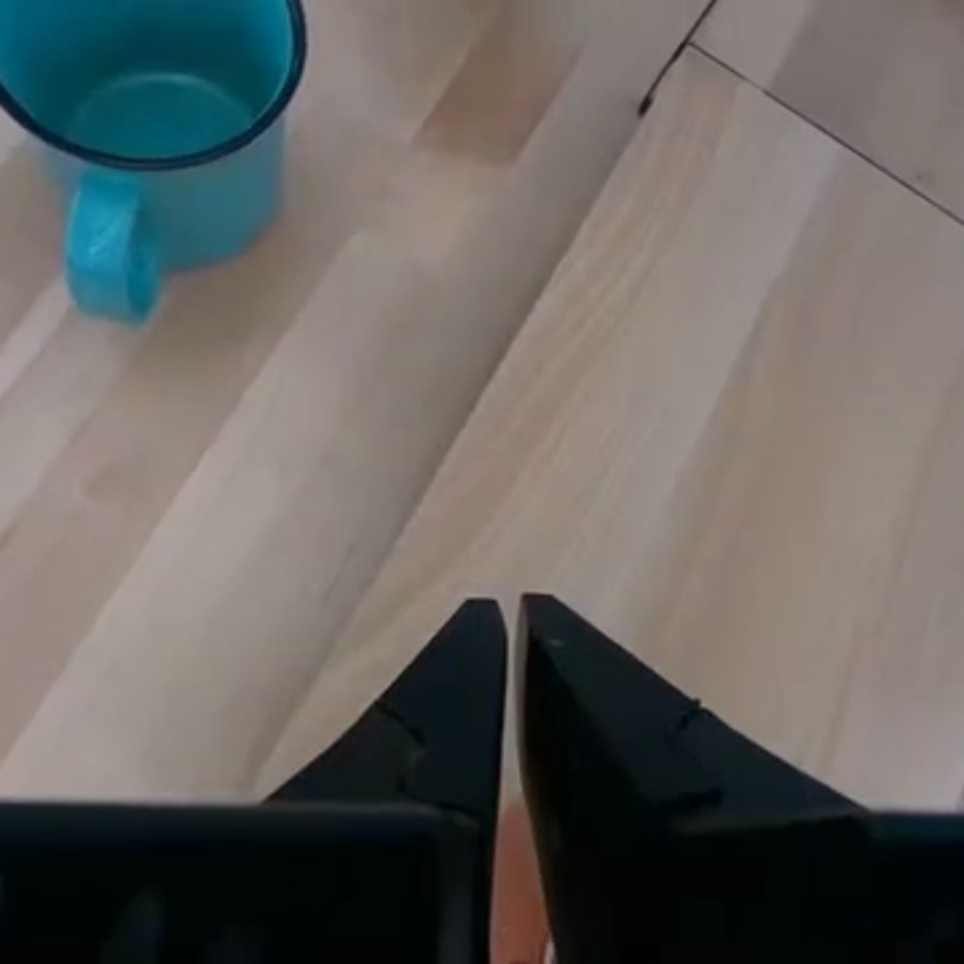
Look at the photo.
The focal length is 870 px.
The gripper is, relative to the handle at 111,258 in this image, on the right.
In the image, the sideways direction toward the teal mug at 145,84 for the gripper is left.
